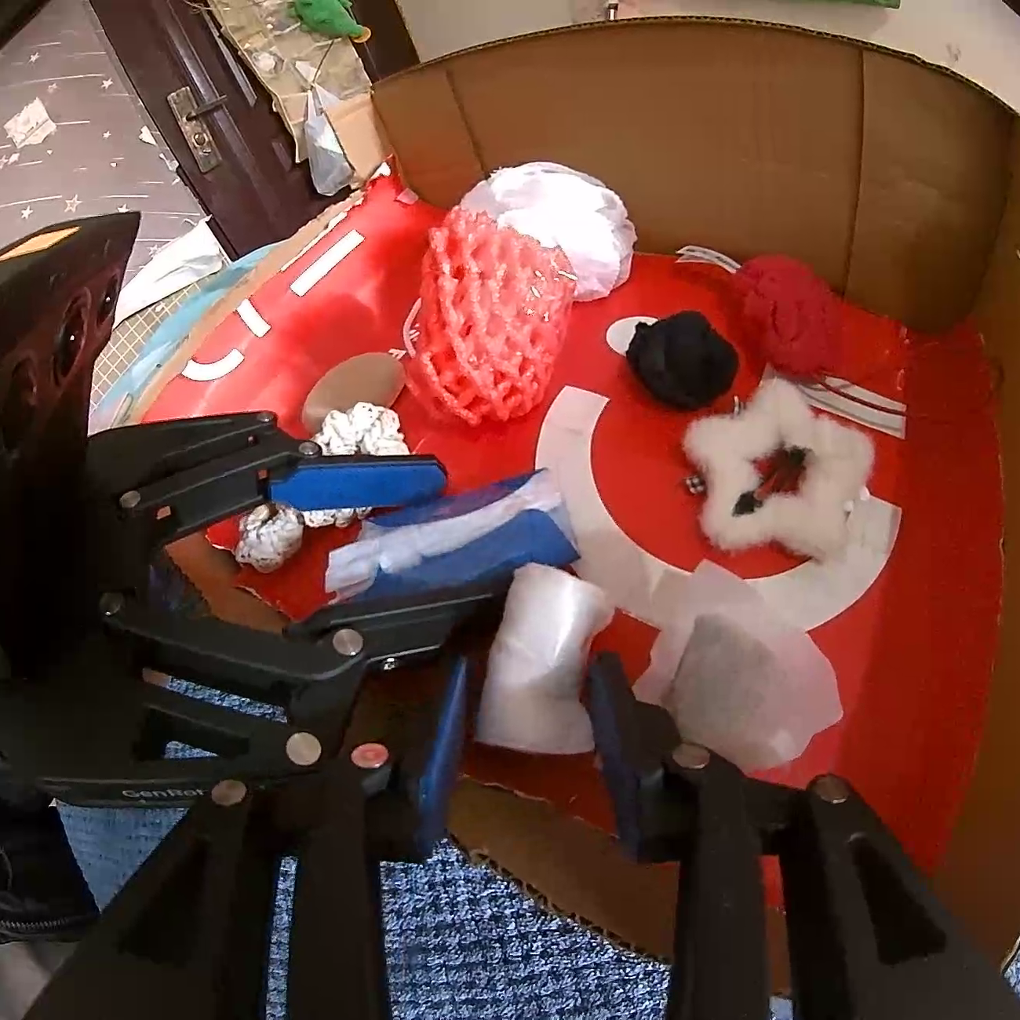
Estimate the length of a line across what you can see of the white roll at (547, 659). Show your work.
Physical size ≈ 4.5 cm
Edge pixels: (531, 754), (563, 571)
Apparent size = sqrt((563 - 531)^2 + (754 - 571)^2) = 186 px
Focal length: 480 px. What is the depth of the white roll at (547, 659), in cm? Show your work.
Depth = focal length * physical size / apparent size = 480 * 4.5 / 186 = 11.6 cm
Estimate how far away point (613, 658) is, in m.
0.11
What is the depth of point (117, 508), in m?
0.10
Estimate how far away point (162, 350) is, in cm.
41.1
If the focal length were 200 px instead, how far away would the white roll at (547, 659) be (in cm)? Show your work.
Depth = focal length * physical size / apparent size = 200 * 4.5 / 186 = 4.8 cm
